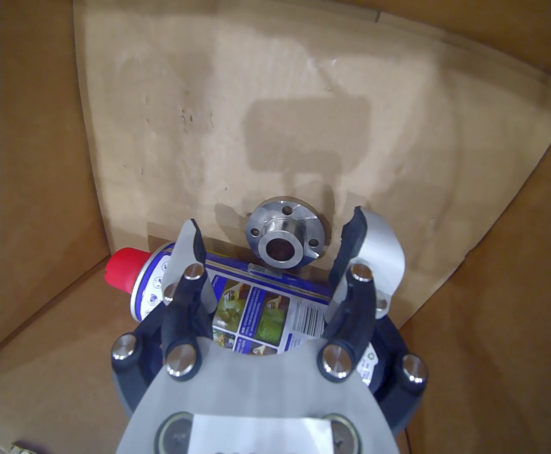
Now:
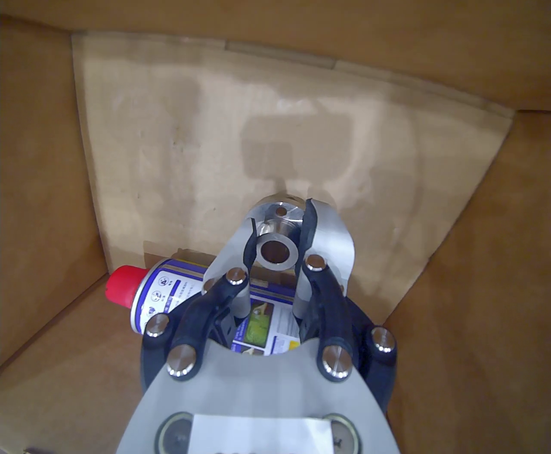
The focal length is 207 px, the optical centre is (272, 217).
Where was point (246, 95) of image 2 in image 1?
[270, 52]
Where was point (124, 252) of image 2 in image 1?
[126, 233]
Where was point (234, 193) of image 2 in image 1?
[249, 171]
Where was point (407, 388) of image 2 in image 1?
[429, 395]
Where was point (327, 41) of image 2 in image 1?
out of view
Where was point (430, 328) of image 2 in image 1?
[462, 333]
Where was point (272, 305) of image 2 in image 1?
[287, 299]
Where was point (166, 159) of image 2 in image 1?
[173, 130]
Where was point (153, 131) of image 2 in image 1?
[159, 96]
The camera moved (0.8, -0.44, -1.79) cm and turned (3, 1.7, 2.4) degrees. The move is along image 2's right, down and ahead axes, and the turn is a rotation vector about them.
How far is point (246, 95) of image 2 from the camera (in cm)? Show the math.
Same point in image 1: (270, 52)
Lens distortion: too large to triangulate
Depth ≈ 12.5 cm
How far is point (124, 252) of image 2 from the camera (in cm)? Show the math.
Same point in image 1: (126, 233)
Lens distortion: small
With the camera's turn undone = (126, 233) rotated by (-3, -1.7, -2.4) degrees = (117, 251)
Disparity in x = 117 - 124 = -7 px, too small to triangulate
Depth ≈ 19.8 cm
